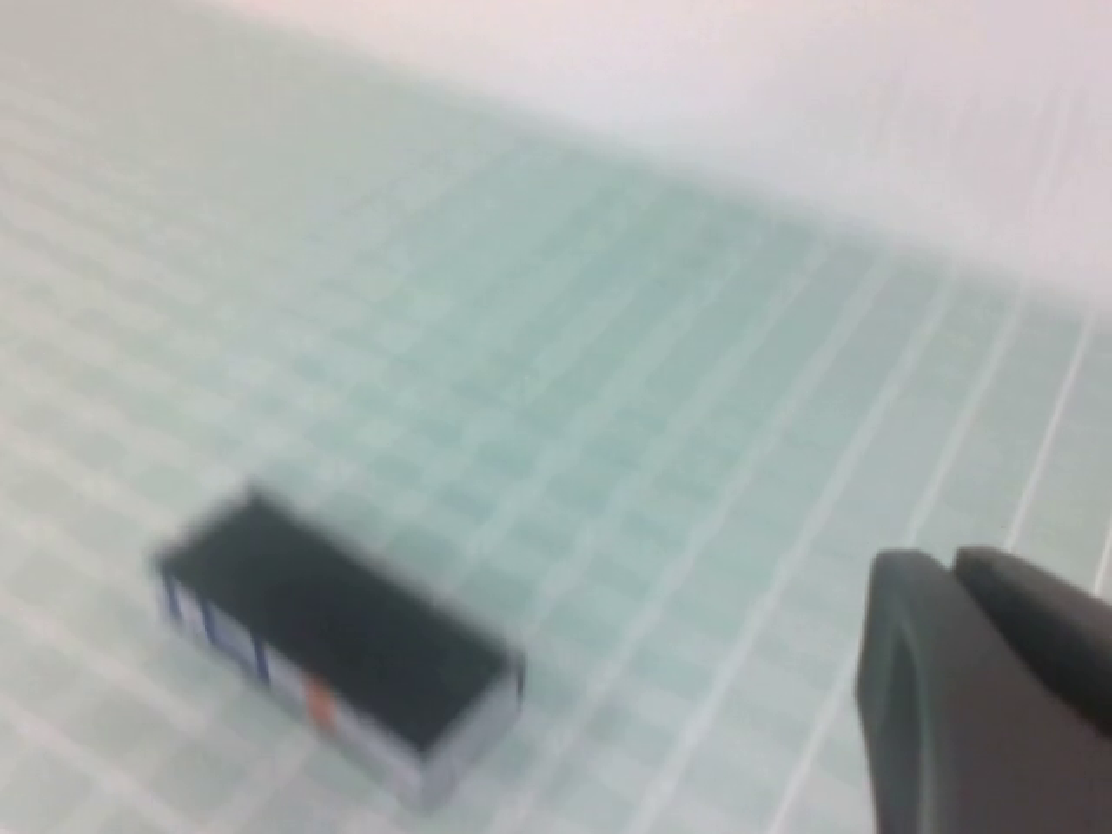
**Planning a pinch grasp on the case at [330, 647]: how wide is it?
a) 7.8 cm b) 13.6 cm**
a

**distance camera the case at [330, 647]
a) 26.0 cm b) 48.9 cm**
b

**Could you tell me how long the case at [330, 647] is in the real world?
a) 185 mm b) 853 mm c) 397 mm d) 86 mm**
a

